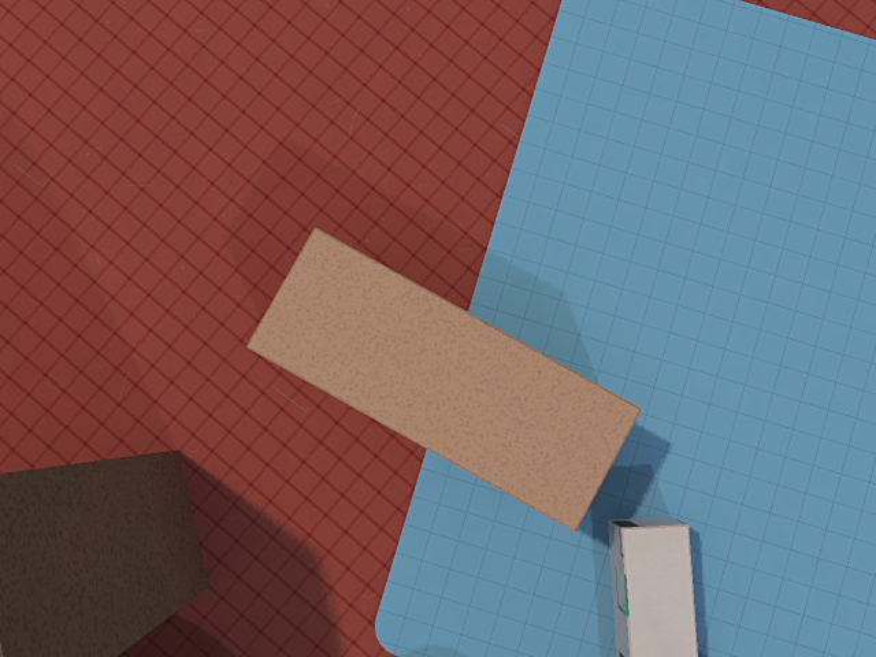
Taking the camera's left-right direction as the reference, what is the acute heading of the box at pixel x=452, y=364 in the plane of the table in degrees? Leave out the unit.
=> 29
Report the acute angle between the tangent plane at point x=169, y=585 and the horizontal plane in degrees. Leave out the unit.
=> 90
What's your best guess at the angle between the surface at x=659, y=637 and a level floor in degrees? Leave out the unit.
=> 0
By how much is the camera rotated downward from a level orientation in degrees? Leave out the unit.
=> 85
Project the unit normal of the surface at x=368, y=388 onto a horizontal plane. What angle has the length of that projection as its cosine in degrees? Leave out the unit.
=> 90
